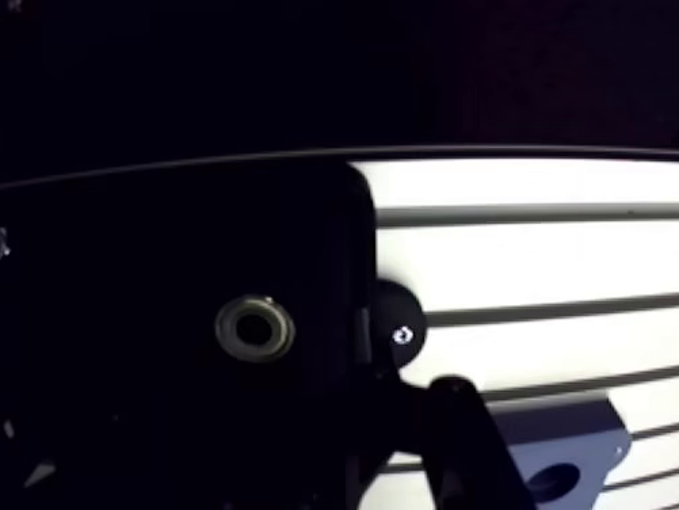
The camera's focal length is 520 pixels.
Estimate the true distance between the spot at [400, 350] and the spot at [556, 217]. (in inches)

3.6

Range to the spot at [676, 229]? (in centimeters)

21.4

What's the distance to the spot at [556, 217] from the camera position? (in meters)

0.213

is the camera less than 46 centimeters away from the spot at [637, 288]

Yes

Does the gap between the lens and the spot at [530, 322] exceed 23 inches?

No

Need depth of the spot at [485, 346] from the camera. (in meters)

0.240

